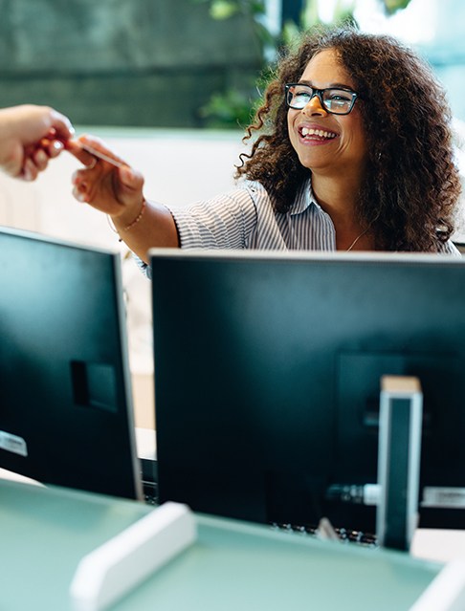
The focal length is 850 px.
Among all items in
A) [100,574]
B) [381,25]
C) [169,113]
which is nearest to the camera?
[100,574]

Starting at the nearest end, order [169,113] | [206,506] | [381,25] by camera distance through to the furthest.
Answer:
[206,506] < [381,25] < [169,113]

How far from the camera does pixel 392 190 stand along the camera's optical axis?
77.8 inches

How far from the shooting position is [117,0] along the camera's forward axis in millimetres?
4027

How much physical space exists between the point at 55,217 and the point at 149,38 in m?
1.11

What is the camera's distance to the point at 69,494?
3.97ft

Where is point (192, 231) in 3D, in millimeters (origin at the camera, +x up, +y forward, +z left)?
(157, 1807, 84)

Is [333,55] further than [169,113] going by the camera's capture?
No

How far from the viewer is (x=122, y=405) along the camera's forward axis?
3.56 feet

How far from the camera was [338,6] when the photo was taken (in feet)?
10.3

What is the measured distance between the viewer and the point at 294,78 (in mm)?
2078

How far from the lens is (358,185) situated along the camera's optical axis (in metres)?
1.99

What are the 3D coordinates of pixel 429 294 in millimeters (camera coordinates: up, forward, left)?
(14, 1008, -233)

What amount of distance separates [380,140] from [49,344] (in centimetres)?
108

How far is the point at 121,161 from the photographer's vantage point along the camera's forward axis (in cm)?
143

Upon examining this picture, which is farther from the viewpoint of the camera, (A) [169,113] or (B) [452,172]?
(A) [169,113]

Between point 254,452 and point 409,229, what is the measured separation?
3.39 ft

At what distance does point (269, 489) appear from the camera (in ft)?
3.68

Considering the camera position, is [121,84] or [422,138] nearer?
[422,138]

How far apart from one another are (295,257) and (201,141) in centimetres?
252

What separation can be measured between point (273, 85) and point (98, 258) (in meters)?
1.25

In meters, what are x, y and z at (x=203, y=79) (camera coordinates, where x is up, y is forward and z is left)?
(1.08, 4.06, 0.14)

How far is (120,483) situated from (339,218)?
1.04 m
